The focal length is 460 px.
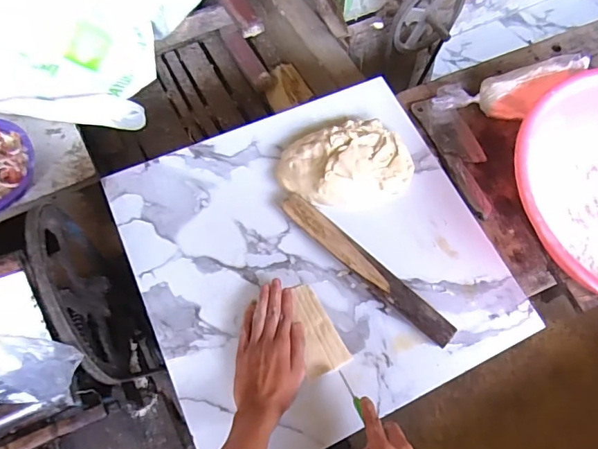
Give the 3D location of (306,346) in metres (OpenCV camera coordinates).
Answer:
(0.011, 0.165, 0.613)

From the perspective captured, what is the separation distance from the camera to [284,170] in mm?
712

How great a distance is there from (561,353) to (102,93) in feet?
5.049

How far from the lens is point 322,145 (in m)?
0.706

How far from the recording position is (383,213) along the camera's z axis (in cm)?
69.0

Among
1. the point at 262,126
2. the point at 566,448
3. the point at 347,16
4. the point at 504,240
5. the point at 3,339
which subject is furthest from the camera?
the point at 566,448

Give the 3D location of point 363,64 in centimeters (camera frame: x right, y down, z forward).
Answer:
(16.4, -40.0, 115.6)

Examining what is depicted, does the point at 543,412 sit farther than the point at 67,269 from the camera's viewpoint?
Yes

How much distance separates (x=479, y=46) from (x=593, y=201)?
1496 millimetres

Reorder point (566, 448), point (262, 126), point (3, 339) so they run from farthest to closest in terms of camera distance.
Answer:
point (566, 448), point (262, 126), point (3, 339)

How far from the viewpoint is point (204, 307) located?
2.123ft

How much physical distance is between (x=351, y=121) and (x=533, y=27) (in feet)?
6.116

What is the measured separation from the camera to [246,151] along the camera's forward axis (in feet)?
2.475

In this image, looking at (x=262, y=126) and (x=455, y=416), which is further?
(x=455, y=416)

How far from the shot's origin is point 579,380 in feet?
4.672

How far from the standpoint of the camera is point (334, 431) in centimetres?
57.4

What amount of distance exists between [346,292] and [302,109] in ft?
1.067

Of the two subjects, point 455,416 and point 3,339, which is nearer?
point 3,339

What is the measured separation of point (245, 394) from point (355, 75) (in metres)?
0.796

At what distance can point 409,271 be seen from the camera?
0.666 m

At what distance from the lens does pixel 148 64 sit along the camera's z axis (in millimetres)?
1062

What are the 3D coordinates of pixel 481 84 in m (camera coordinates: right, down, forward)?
(0.317, -0.241, 0.775)

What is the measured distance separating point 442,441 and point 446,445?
0.054ft
